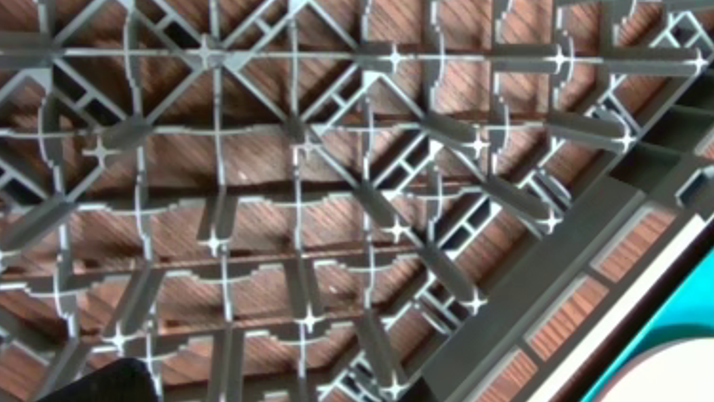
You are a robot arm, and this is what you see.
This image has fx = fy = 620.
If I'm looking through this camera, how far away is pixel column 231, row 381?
~32 cm
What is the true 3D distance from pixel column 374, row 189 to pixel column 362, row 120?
~4 cm
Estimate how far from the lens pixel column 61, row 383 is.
~34 cm
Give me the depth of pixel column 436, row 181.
~35 cm
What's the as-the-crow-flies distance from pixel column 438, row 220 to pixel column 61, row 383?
~21 cm
